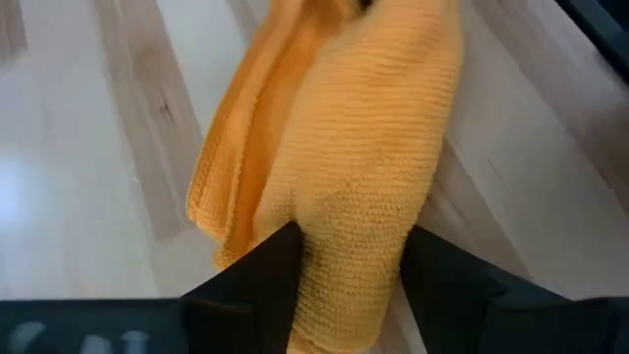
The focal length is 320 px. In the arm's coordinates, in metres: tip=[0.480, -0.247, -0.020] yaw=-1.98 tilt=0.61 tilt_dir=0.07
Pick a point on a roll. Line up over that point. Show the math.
Roll: pixel (344, 147)
Going straight down, the gripper lands at: (346, 236)
Gap right in the picture ≈ 0.002 m
Gap up in the picture ≈ 0.027 m
Picture right, in the arm's axes = (cos(yaw), sin(yaw)) = (cos(-1.98), sin(-1.98)) = (-0.398, -0.917)
Picture up, in the arm's axes = (-sin(yaw), cos(yaw)) = (0.917, -0.398)
Move = gap right * picture right + gap up * picture up = 0.002 * (-0.398, -0.917) + 0.027 * (0.917, -0.398) = (0.024, -0.013) m
Target = tip + move = (0.480, -0.247) + (0.024, -0.013) = (0.504, -0.260) m
Length of the move = sqrt(0.024^2 + (-0.013)^2) = 0.027 m
Lined up to begin with (within 0.02 m)? 0.027 >= 0.02, so no
